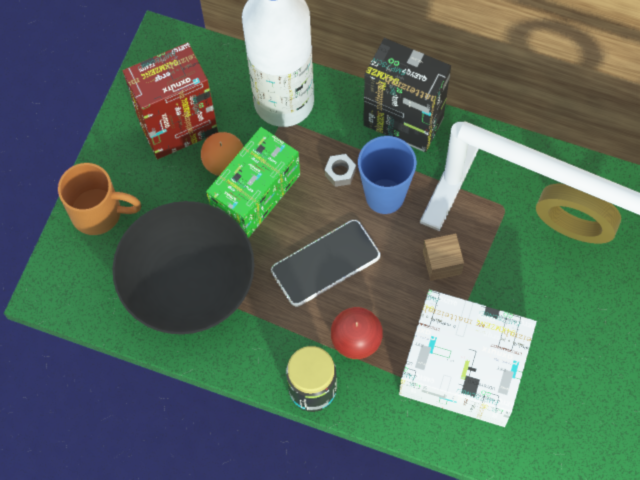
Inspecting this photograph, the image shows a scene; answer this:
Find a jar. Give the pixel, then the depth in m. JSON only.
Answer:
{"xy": [311, 379], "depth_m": 1.707}

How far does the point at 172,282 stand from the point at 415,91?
0.42m

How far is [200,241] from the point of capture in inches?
73.95

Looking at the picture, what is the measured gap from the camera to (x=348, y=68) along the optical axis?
2350mm

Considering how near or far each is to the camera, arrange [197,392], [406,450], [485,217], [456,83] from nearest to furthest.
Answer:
[406,450], [485,217], [456,83], [197,392]

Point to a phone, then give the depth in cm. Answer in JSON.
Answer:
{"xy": [325, 263], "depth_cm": 186.6}

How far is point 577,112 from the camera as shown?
7.239 feet

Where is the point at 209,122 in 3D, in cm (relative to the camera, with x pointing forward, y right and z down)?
(191.1, -15.7, -16.6)

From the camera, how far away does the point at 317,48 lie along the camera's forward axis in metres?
2.32

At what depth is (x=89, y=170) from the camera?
186.0 cm

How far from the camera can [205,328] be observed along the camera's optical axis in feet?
5.84

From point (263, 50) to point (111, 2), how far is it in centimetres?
146.1

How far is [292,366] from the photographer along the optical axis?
1714mm

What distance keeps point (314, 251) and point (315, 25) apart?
534 millimetres

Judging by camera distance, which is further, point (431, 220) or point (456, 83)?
point (456, 83)

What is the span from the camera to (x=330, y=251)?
187.2 cm

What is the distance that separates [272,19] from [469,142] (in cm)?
30.1

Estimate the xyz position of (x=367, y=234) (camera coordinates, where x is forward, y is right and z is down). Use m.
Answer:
(1.882, 0.066, -0.008)

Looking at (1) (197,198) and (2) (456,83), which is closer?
(1) (197,198)
